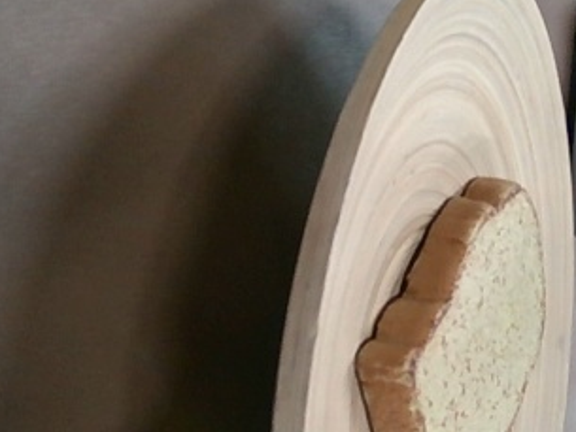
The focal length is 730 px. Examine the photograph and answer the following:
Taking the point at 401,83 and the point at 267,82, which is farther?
the point at 267,82

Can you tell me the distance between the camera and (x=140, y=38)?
0.586ft

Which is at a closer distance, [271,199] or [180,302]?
[180,302]

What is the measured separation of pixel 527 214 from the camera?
274 mm

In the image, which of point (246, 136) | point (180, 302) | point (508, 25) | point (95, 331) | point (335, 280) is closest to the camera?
point (335, 280)

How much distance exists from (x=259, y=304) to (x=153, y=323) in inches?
1.96

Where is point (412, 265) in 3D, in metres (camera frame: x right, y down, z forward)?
(0.039, 0.015, 0.226)

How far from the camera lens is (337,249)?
5.70 inches

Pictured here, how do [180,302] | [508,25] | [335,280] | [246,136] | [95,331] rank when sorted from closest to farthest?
[335,280] < [95,331] < [180,302] < [246,136] < [508,25]

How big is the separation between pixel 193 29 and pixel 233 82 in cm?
2.1

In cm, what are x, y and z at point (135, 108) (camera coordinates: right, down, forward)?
(-3.6, -2.5, 17.7)

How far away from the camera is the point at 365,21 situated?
287 millimetres

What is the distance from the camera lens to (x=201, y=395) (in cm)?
20.3

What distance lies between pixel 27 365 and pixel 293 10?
14.0cm

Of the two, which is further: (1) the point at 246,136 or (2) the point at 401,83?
(1) the point at 246,136

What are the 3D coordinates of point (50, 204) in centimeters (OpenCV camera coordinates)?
(-4.9, -0.2, 15.6)

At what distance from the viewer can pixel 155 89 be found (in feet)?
0.603

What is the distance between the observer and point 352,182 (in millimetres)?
153

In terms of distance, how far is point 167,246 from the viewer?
7.43 inches

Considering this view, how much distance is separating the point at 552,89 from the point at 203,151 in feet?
0.545

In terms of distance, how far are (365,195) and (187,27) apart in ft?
0.207

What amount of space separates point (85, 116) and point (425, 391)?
11.7 cm

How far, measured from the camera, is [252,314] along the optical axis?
0.225m
